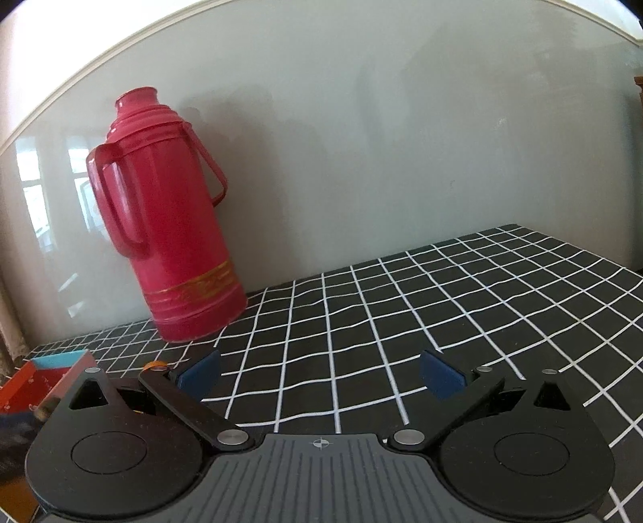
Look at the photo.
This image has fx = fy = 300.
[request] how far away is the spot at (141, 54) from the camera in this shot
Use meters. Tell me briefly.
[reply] From the viewpoint of this photo, the spot at (141, 54) is 0.367 m away.
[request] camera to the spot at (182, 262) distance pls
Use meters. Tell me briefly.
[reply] Relative to the camera, the spot at (182, 262) sits at a depth of 0.354 m.
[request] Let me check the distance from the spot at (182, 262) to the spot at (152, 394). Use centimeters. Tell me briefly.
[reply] The estimated distance from the spot at (152, 394) to the spot at (182, 262) is 31.4 cm.
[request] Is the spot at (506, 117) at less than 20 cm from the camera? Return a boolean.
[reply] false
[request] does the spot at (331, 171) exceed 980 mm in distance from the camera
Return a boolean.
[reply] false
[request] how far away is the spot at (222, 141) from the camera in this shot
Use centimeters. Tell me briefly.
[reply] Relative to the camera, the spot at (222, 141) sits at a depth of 43.3 cm.
